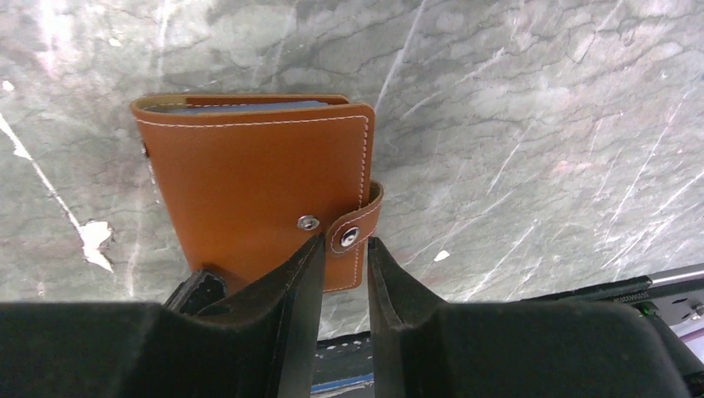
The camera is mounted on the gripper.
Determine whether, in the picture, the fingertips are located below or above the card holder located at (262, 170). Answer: Below
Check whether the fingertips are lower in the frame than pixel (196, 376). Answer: No
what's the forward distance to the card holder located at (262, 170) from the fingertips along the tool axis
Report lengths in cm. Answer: 0.9 cm
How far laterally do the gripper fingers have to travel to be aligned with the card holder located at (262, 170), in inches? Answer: Left: 1.1 in
